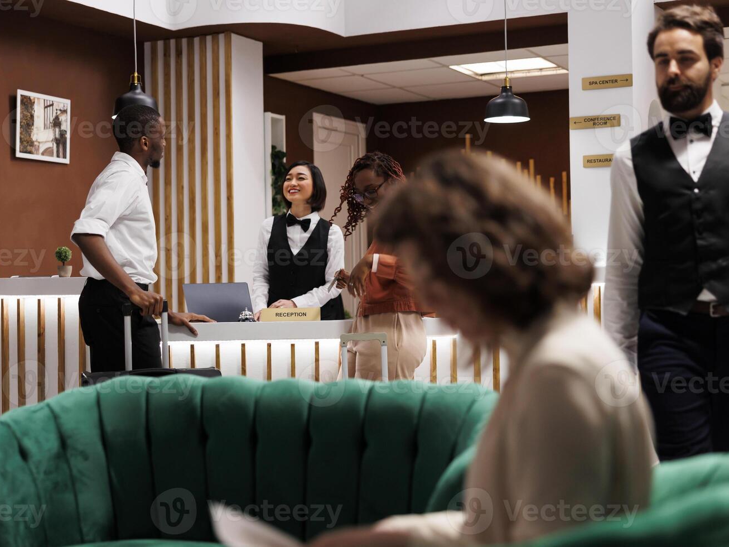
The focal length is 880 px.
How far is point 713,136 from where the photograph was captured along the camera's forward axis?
2180mm

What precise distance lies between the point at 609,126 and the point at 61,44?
12.8ft

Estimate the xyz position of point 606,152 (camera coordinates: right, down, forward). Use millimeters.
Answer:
(1544, -770, 5625)

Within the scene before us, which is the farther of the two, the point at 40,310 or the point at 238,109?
the point at 238,109

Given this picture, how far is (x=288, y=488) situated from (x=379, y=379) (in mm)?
1303

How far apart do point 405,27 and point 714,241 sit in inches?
195

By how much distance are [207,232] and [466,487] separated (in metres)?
5.84

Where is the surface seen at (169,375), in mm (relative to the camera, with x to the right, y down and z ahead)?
(-571, 298, 2573)

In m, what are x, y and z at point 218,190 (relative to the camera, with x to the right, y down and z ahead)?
(-1.12, -0.64, 6.77)

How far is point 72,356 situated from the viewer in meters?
4.52

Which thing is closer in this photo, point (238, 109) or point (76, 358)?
point (76, 358)

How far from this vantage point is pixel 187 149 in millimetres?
6872

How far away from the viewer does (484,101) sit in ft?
31.4

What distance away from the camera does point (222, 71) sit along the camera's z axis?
675cm

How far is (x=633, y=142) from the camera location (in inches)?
88.2

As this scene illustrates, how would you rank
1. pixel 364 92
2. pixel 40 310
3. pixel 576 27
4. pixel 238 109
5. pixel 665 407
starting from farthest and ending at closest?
pixel 364 92
pixel 238 109
pixel 576 27
pixel 40 310
pixel 665 407

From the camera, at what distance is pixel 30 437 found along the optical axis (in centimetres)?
224

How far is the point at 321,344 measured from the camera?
13.6 feet

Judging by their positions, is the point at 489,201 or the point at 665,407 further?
the point at 665,407

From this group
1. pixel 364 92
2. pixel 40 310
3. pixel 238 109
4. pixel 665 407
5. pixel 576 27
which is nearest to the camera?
pixel 665 407

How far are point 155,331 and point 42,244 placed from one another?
3199mm

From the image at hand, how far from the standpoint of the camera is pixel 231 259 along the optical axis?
22.1ft

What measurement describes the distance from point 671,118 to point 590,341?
1.37m
